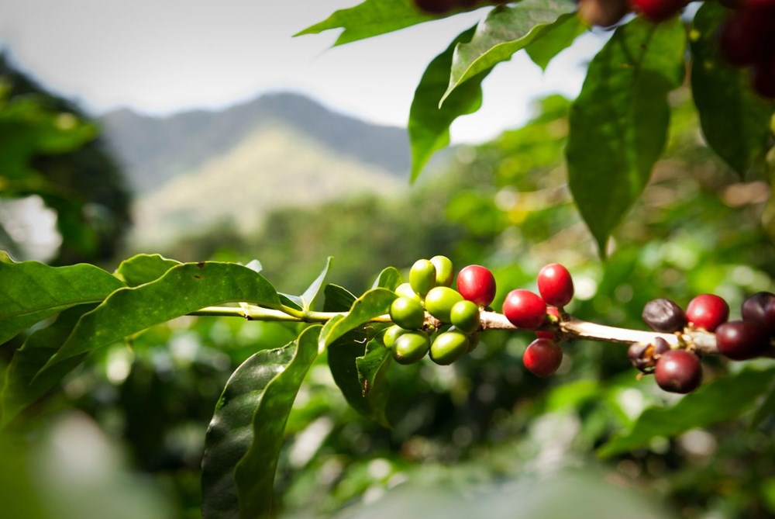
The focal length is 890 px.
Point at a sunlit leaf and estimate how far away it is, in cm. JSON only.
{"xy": [165, 302], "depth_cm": 30.0}
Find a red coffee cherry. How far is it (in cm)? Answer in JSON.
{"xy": [742, 340], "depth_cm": 26.4}
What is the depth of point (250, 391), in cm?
30.2
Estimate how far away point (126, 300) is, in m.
0.30
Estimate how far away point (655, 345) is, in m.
0.28
